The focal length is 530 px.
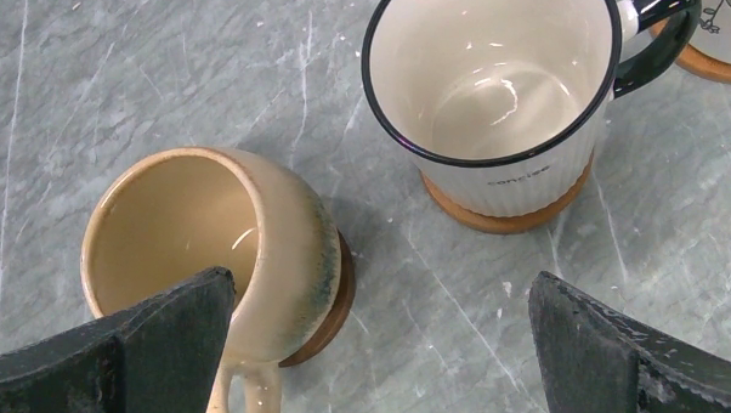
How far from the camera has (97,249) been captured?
0.225 metres

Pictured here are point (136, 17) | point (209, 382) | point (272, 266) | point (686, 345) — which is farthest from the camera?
point (136, 17)

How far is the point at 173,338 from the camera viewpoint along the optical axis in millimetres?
112

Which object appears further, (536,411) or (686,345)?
(536,411)

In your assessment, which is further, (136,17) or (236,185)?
(136,17)

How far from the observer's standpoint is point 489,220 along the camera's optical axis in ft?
0.830

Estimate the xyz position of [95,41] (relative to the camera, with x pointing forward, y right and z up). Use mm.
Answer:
(388, -193, 118)

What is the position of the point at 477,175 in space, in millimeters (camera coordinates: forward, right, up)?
(181, 39, 11)

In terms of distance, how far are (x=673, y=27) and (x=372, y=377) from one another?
207 mm

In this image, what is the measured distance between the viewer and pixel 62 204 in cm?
36.2

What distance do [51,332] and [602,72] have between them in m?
0.348

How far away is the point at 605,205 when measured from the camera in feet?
0.824

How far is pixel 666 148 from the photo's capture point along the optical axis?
0.814 feet

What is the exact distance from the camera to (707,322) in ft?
0.739

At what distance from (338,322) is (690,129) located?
0.202 metres

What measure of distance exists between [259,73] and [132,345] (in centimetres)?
26.4

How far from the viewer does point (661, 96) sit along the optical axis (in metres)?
0.254

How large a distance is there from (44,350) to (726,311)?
256mm

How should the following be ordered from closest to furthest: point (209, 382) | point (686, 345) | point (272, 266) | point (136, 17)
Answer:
1. point (686, 345)
2. point (209, 382)
3. point (272, 266)
4. point (136, 17)

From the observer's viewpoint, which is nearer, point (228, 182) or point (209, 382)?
point (209, 382)

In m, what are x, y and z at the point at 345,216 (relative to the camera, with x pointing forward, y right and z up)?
(0.294, -0.011, -0.006)

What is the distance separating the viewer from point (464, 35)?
22.2 cm

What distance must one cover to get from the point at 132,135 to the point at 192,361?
27.3 centimetres
